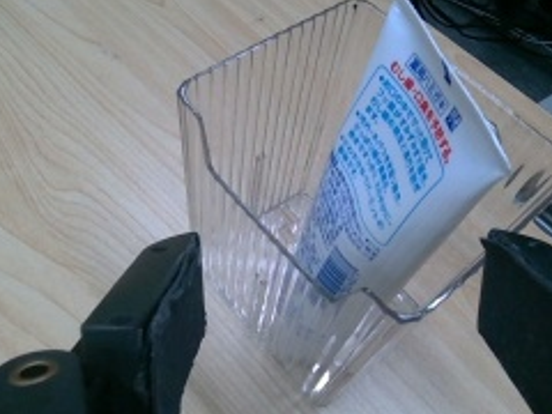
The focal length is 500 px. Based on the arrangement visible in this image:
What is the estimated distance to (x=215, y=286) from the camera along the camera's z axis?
243 millimetres

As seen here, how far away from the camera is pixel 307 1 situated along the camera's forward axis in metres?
0.41

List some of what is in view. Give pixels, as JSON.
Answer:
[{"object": "clear ribbed cup", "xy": [277, 185]}]

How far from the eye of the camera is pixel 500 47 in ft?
5.25

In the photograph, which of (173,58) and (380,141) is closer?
(380,141)

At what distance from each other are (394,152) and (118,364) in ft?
0.32

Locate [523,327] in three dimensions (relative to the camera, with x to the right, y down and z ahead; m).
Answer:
(0.042, 0.020, 0.081)

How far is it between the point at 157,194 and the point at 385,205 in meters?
0.17

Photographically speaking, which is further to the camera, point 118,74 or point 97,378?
point 118,74

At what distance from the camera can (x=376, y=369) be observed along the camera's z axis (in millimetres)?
233

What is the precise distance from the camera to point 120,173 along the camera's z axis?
0.915 ft

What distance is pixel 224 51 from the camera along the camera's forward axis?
357 millimetres

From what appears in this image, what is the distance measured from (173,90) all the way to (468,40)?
1507 mm

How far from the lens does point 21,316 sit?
0.22m

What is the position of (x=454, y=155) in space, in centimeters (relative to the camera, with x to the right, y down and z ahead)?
(4.3, -1.2, 11.9)

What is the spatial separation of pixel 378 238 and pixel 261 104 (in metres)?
0.09

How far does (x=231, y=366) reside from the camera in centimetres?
22.4

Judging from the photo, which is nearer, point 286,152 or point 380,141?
point 380,141
